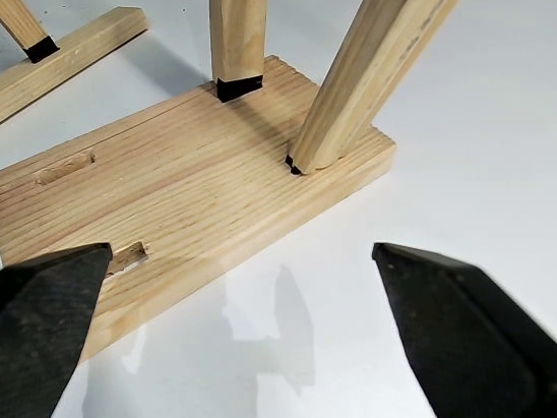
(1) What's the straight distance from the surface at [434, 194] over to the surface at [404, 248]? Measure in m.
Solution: 0.138m
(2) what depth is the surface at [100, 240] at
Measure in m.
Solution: 0.158m
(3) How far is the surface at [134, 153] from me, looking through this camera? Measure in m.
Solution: 0.195m
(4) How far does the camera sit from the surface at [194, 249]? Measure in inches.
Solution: 6.2in
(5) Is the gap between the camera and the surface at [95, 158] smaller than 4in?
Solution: No
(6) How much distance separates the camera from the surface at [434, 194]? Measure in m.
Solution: 0.212m
